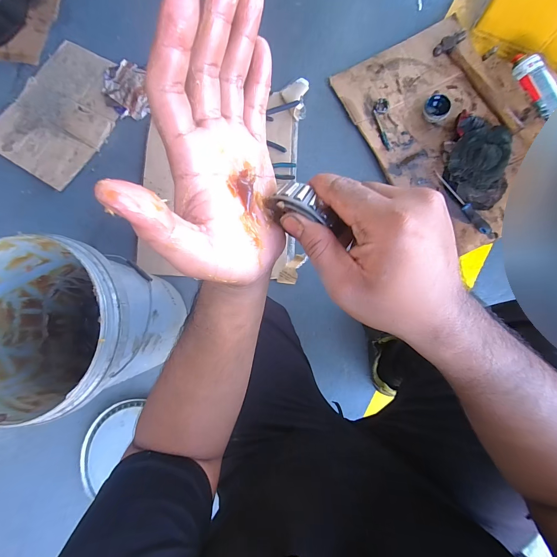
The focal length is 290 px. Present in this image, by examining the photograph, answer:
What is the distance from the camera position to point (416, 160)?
2.718 ft

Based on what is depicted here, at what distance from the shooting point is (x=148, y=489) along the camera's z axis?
0.230 m

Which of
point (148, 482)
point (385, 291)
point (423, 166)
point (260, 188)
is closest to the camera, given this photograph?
point (385, 291)

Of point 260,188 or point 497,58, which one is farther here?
point 497,58

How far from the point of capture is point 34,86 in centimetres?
98.2

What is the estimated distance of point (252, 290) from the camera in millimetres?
220

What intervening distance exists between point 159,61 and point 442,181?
2.777ft

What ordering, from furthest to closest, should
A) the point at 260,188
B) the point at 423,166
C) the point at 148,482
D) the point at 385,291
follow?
the point at 423,166 → the point at 148,482 → the point at 260,188 → the point at 385,291

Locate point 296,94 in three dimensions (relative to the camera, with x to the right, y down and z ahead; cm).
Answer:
(5.5, -56.1, 88.5)

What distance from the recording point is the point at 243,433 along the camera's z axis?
1.537 feet

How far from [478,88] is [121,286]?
1.083 metres

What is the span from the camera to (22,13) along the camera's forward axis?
1.074 metres

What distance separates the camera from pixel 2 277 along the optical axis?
55.7cm

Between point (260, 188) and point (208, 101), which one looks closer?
point (208, 101)

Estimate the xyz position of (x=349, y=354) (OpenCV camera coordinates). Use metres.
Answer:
(0.196, 0.209, 0.797)

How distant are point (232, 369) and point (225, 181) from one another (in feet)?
0.516

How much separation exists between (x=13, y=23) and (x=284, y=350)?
1.504 m

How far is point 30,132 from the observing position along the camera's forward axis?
96.3 cm

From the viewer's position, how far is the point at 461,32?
86.3 cm

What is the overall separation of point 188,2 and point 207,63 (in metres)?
0.031

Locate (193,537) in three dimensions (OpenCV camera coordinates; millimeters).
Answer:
(-65, 199, 222)

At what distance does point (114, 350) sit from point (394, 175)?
0.801 m

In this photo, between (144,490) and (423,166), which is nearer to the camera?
(144,490)
